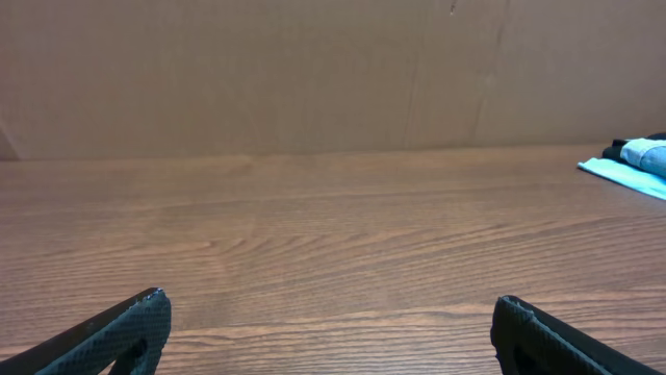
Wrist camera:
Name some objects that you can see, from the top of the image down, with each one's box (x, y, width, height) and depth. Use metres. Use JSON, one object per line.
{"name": "black cloth", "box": [601, 132, 65, 33], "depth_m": 0.623}
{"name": "light blue cloth", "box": [579, 158, 87, 42], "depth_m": 0.562}

